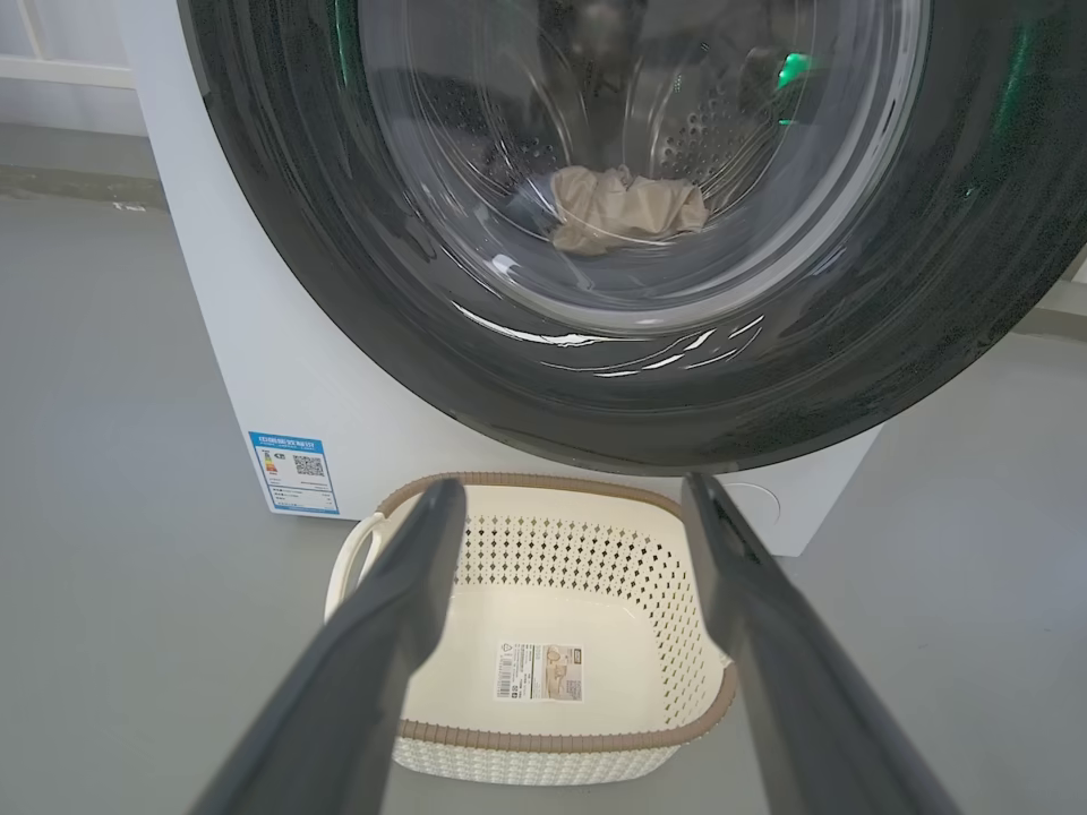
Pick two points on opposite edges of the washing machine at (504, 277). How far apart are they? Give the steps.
Physical size ≈ 55.2 cm
Opposite edges: (191, 277), (1058, 277)
Apparent size = 1058 - 191 = 867 px
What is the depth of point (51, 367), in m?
0.690
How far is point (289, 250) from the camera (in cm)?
36.5
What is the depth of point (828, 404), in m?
0.351
